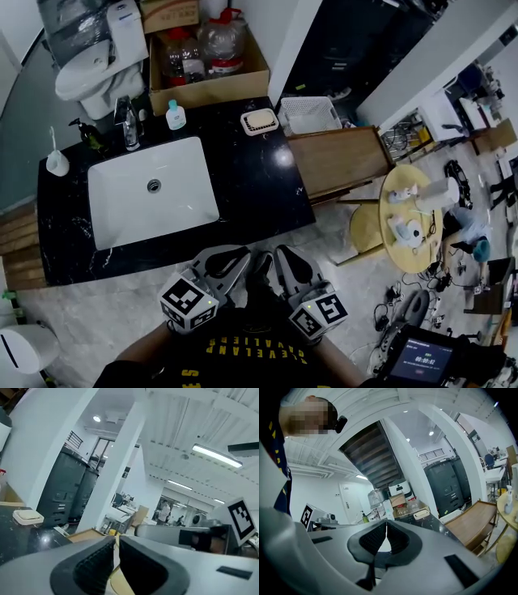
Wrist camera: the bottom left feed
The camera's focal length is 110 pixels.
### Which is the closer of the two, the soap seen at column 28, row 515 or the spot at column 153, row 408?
That would be the soap seen at column 28, row 515.

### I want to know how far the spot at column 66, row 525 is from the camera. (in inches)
It's about 52.1 in away.

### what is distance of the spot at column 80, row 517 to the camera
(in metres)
It's roughly 1.814 m from the lens.

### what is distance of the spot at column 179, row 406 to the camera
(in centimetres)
Its depth is about 156.8 cm.

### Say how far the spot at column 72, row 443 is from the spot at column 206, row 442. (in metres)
It's about 6.591 m.

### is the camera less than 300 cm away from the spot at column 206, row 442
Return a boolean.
True

